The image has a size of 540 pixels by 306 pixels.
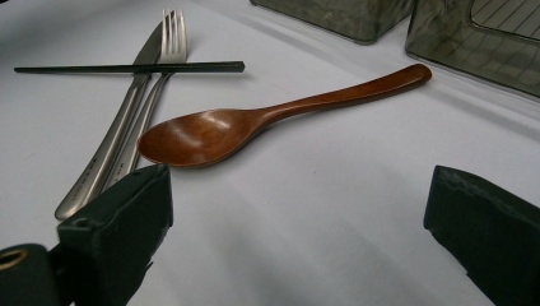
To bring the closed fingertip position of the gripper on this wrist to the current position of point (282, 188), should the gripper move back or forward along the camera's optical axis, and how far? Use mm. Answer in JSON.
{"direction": "forward", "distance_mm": 31}

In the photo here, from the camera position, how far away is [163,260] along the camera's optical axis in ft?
0.428

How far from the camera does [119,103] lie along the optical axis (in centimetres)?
21.2

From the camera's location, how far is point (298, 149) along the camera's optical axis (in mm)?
157

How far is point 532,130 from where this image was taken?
0.457 ft

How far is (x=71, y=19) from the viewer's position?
1.092 ft

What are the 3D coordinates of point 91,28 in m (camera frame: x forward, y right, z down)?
(0.308, -0.200, -0.140)

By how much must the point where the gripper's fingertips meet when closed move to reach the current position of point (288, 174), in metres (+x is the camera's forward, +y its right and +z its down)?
(0.036, 0.001, 0.003)

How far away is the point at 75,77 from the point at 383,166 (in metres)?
0.268

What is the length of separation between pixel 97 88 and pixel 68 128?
44 mm

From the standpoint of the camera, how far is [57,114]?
0.218 metres

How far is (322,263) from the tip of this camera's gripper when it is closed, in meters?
0.041

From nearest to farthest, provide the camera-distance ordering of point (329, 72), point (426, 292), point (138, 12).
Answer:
point (426, 292) < point (329, 72) < point (138, 12)

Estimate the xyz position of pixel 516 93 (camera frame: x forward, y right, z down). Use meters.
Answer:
(0.156, 0.141, -0.034)

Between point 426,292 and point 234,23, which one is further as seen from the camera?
point 234,23

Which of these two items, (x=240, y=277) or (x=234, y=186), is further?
(x=234, y=186)

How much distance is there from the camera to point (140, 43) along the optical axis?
0.874 feet

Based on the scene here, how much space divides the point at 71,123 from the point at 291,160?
172mm

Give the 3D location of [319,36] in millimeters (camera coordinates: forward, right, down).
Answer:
(223, 40, -95)

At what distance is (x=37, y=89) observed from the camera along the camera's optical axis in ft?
0.808

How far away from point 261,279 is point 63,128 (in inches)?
7.47

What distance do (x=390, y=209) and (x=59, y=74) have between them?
11.82 inches

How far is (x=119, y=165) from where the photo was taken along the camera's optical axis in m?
0.167

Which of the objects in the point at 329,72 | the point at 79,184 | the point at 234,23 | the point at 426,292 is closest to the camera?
the point at 426,292

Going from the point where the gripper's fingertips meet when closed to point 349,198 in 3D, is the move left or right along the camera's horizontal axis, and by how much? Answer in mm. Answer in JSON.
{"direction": "right", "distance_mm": 30}
